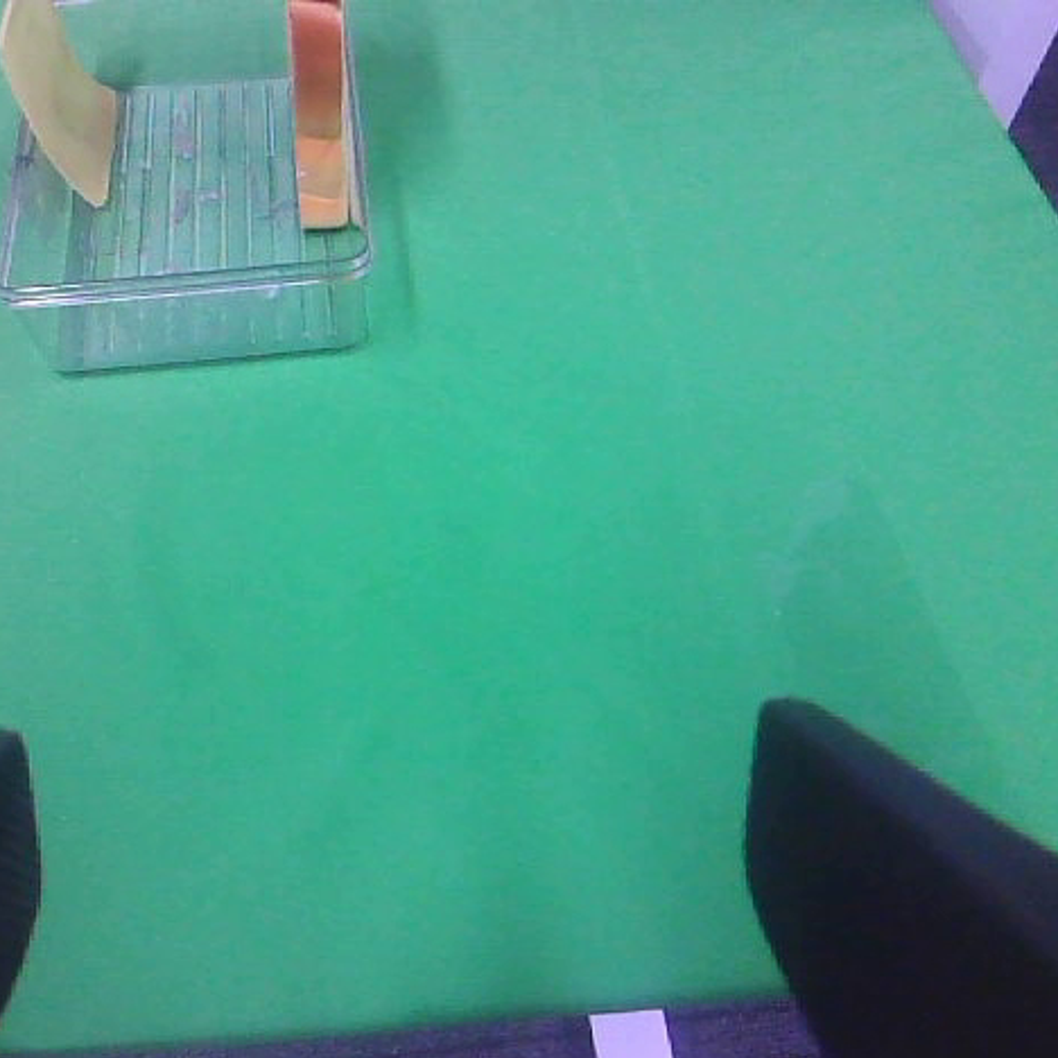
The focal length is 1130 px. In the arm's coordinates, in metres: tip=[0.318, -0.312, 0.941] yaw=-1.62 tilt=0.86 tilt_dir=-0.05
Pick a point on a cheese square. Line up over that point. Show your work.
Cheese square: pixel (57, 102)
Spot straight below the gripper: (355, 993)
Gap right in the picture: about -0.123 m
Gap up in the picture: about 0.341 m
Picture right, in the arm's axes = (cos(yaw), sin(yaw)) = (cos(-1.62), sin(-1.62)) = (-0.049, -0.999)
Picture up, in the arm's axes = (-sin(yaw), cos(yaw)) = (0.999, -0.049)
Move = gap right * picture right + gap up * picture up = -0.123 * (-0.049, -0.999) + 0.341 * (0.999, -0.049) = (0.347, 0.106) m
Goal = tip + move = (0.318, -0.312) + (0.347, 0.106) = (0.665, -0.206) m
Distance to move = sqrt(0.347^2 + 0.106^2) = 0.363 m
Lined up already (within 0.02 m)? 0.363 >= 0.02, so no
